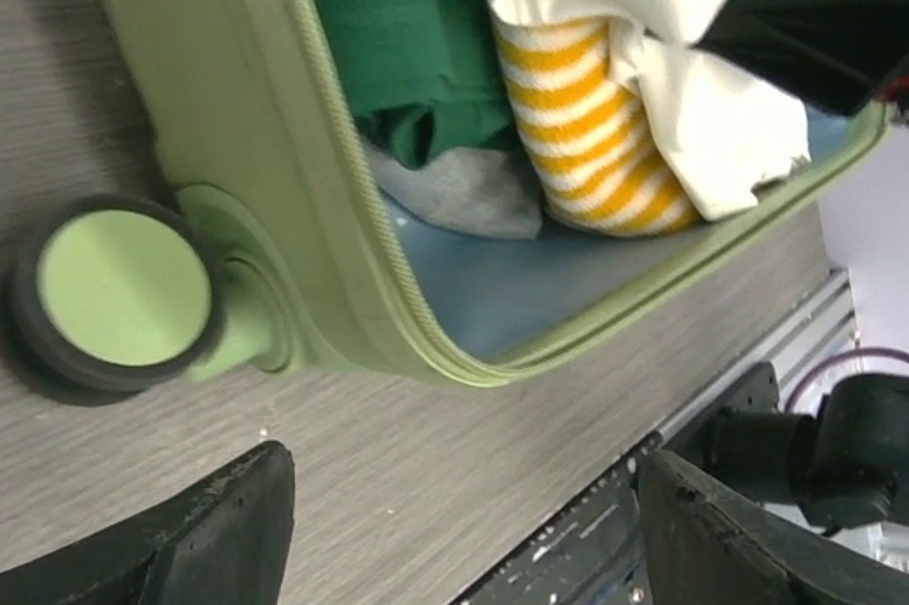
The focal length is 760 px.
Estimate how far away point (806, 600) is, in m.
0.075
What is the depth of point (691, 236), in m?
0.320
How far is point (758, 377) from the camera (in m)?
0.581
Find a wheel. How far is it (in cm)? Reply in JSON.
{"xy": [114, 285], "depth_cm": 20.7}
